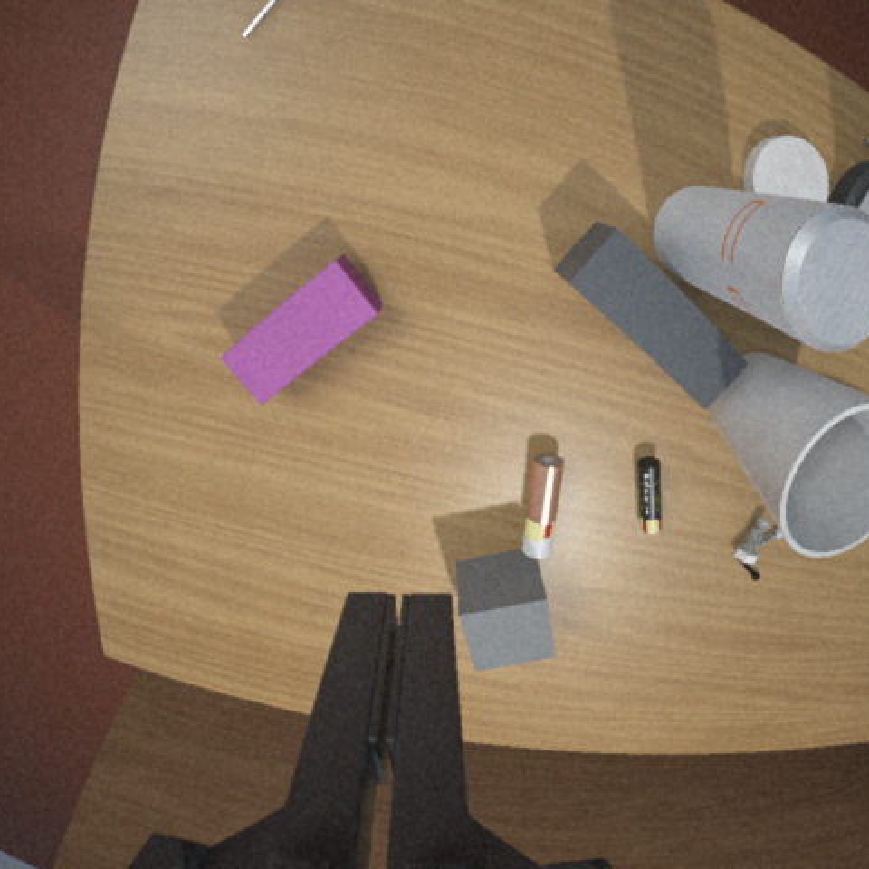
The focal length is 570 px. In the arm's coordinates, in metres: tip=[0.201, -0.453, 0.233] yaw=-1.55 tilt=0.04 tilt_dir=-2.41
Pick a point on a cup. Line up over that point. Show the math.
Cup: pixel (837, 466)
Spot straight below the gripper: (426, 314)
Offset right in the picture ≈ 0.228 m
Offset up in the picture ≈ -0.065 m
Picture right, in the arm's axes = (cos(yaw), sin(yaw)) = (cos(-1.55), sin(-1.55)) = (0.021, -1.000)
Picture up, in the arm's axes = (-sin(yaw), cos(yaw)) = (1.000, 0.021)
Move = offset right · picture right + offset up · picture up = 0.228 · (0.021, -1.000) + (-0.065) · (1.000, 0.021) = (-0.060, -0.229) m
Target = tip + move = (0.201, -0.453) + (-0.060, -0.229) = (0.141, -0.682) m
Length of the move = √((-0.060)² + (-0.229)²) = 0.237 m
Lined up already (within 0.02 m)? 0.237 ≥ 0.02, so no
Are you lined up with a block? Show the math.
Block: pixel (303, 330)
Spot straight below the gripper: (426, 314)
Offset right in the picture ≈ -0.061 m
Offset up in the picture ≈ 0.000 m
Picture right, in the arm's axes = (cos(yaw), sin(yaw)) = (cos(-1.55), sin(-1.55)) = (0.021, -1.000)
Picture up, in the arm's axes = (-sin(yaw), cos(yaw)) = (1.000, 0.021)
Move = offset right · picture right + offset up · picture up = -0.061 · (0.021, -1.000) + 0.000 · (1.000, 0.021) = (-0.001, 0.061) m
Target = tip + move = (0.201, -0.453) + (-0.001, 0.061) = (0.200, -0.392) m
Length of the move = √((-0.001)² + 0.061²) = 0.061 m
Lined up (within 0.02 m)? 0.061 ≥ 0.02, so no
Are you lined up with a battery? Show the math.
Battery: pixel (542, 504)
Spot straight below the gripper: (426, 314)
Offset right in the picture ≈ 0.064 m
Offset up in the picture ≈ -0.107 m
Picture right, in the arm's axes = (cos(yaw), sin(yaw)) = (cos(-1.55), sin(-1.55)) = (0.021, -1.000)
Picture up, in the arm's axes = (-sin(yaw), cos(yaw)) = (1.000, 0.021)
Move = offset right · picture right + offset up · picture up = 0.064 · (0.021, -1.000) + (-0.107) · (1.000, 0.021) = (-0.106, -0.066) m
Target = tip + move = (0.201, -0.453) + (-0.106, -0.066) = (0.095, -0.519) m
Length of the move = √((-0.106)² + (-0.066)²) = 0.125 m
Lined up (within 0.02 m)? 0.125 ≥ 0.02, so no
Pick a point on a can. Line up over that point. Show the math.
Can: pixel (781, 261)
Spot straight below the gripper: (426, 314)
Offset right in the picture ≈ 0.119 m
Offset up in the picture ≈ 0.052 m
Picture right, in the arm's axes = (cos(yaw), sin(yaw)) = (cos(-1.55), sin(-1.55)) = (0.021, -1.000)
Picture up, in the arm's axes = (-sin(yaw), cos(yaw)) = (1.000, 0.021)
Move = offset right · picture right + offset up · picture up = 0.119 · (0.021, -1.000) + 0.052 · (1.000, 0.021) = (0.054, -0.118) m
Target = tip + move = (0.201, -0.453) + (0.054, -0.118) = (0.255, -0.571) m
Length of the move = √(0.054² + (-0.118)²) = 0.130 m
Lined up already (within 0.02 m)? 0.130 ≥ 0.02, so no
